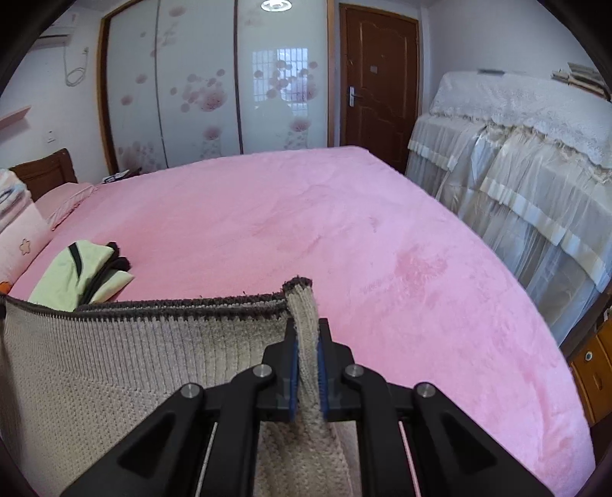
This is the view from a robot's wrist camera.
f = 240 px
Q: Let me know whether the surface at column 438, row 176 is farther from the camera than 300 cm.
A: nope
Q: What is the depth value of the surface at column 327, row 283? Round it.
A: 33 cm
Q: Is the surface at column 284, row 149 nearer the camera than the surface at column 283, row 257, or is it the reverse?
A: the surface at column 283, row 257
Q: At what distance from the camera does the surface at column 458, row 403 appear? Round it.
A: 17 cm
